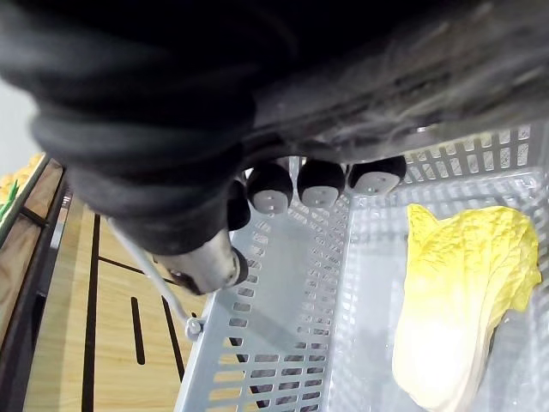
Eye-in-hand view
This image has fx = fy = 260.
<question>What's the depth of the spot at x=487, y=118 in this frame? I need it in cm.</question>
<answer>Somewhere near 6.2 cm.</answer>
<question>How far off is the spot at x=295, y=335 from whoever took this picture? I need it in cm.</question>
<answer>It's 25.9 cm away.</answer>
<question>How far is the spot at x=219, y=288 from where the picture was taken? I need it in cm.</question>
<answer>Depth: 11.9 cm.</answer>
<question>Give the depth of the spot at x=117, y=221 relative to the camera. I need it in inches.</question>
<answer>About 2.6 in from the camera.</answer>
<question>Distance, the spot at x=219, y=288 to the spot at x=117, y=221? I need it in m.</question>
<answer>roughly 0.063 m</answer>
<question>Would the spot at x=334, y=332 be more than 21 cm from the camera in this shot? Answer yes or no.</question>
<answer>Yes.</answer>
